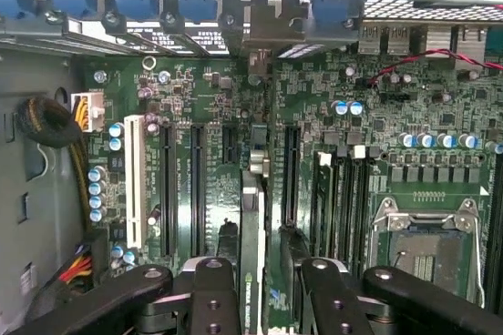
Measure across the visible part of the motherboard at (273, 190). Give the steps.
Actual size ≈ 27.3 cm
Edges: (92, 202), (497, 176)
Size in pixels = sqrt((497 - 92)^2 + (202 - 176)^2) = 406 px
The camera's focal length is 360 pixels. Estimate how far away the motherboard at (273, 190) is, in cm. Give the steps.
Depth = focal length * actual size / size in pixels = 360 * 27.3 / 406 = 24.2 cm
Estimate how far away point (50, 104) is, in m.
0.19
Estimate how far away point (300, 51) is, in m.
0.18
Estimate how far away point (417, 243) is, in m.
0.25
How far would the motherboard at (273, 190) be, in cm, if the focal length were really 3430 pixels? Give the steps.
Depth = focal length * actual size / size in pixels = 3430 * 27.3 / 406 = 230.6 cm
